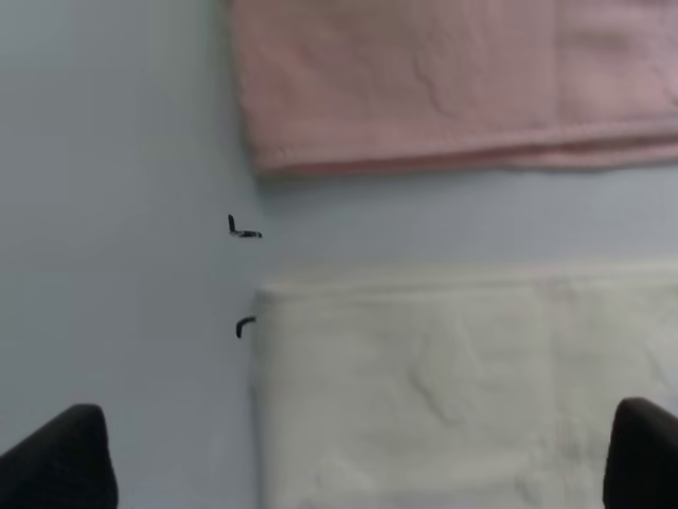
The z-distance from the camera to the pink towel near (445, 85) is 23.0 cm.
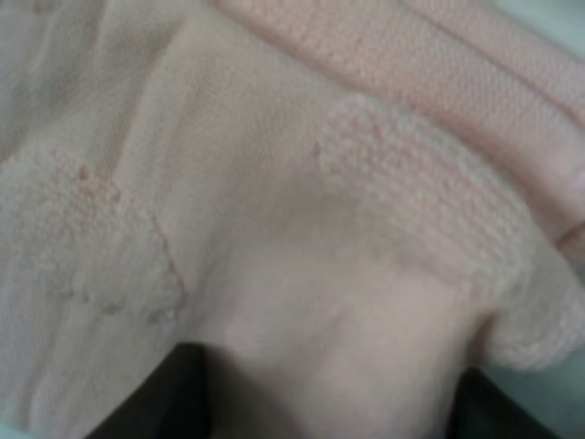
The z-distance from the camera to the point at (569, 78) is 9.2 cm.
